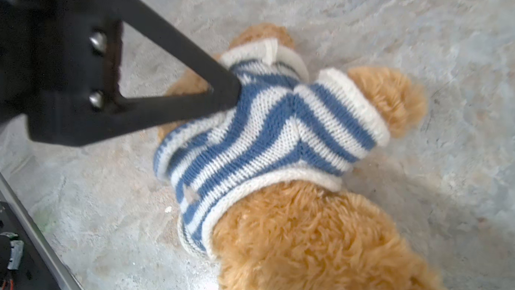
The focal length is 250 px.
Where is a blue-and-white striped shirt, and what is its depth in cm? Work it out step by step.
Location: (296, 130)
Opposite edges: (170, 181), (352, 83)
Span in the image = sqrt((352 - 170)^2 + (181 - 83)^2) = 207 px
True span ≈ 11.7 cm
Distance from the camera = focal length * true span / span in the image = 250 * 11.7 / 207 = 14.1 cm
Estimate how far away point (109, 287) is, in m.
0.28
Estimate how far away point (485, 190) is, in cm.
18.7
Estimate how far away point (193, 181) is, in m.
0.14
